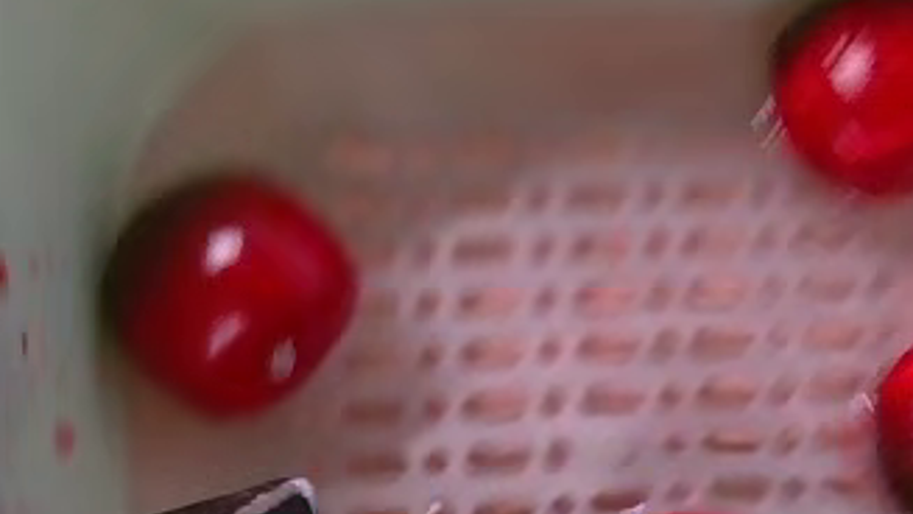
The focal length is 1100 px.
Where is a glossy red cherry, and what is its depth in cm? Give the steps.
Position in the image: (233, 289)
Opposite edges: (145, 209), (309, 373)
Apparent size = sqrt((309 - 145)^2 + (373 - 209)^2) = 232 px
Real size ≈ 2.9 cm
Distance = focal length * real size / apparent size = 1100 * 2.9 / 232 = 13.8 cm
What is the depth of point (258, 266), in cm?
13.7
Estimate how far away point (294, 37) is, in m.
0.152
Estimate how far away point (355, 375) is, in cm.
15.2
